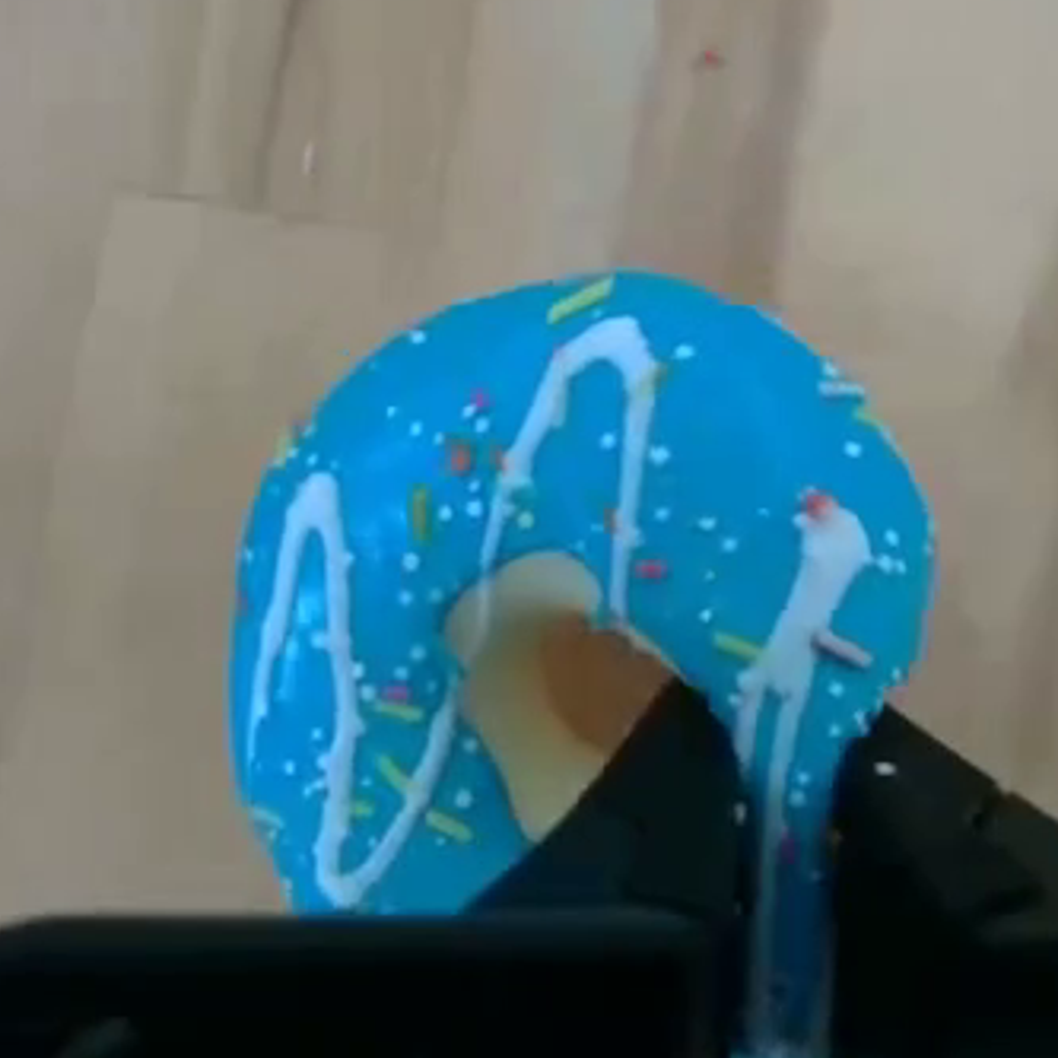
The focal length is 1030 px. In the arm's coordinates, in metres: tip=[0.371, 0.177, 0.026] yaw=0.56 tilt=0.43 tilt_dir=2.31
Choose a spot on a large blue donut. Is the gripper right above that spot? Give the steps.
Large blue donut: at (598, 560)
Where the gripper would land: (752, 671)
Error right in the image ~ -0.016 m
Error up in the image ~ 0.015 m
Image right, in the arm's axes = (cos(yaw), sin(yaw)) = (cos(0.56), sin(0.56)) = (0.847, 0.531)
Image up, in the arm's axes = (-sin(yaw), cos(yaw)) = (-0.531, 0.847)
Move = error right * image right + error up * image up = -0.016 * (0.847, 0.531) + 0.015 * (-0.531, 0.847) = (-0.022, 0.004) m
New position = tip + move = (0.371, 0.177) + (-0.022, 0.004) = (0.349, 0.181) m
Distance to move = sqrt((-0.022)**2 + 0.004**2) = 0.022 m
Lined up (within 0.02 m)? 0.022 >= 0.02, so no
